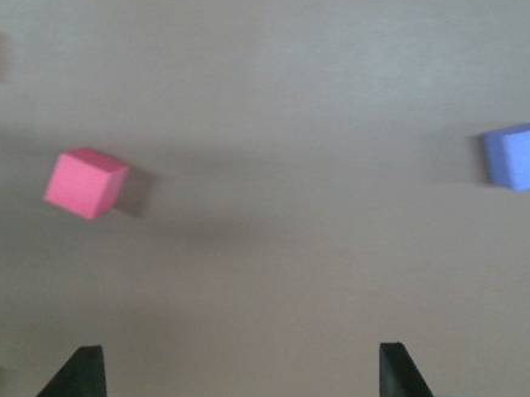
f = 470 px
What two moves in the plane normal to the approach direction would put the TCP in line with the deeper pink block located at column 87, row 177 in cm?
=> Left: 19.5 centimeters, then up: 2.1 centimeters
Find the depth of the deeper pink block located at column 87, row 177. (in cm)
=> 52.2 centimeters
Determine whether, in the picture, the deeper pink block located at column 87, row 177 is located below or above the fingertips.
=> Above
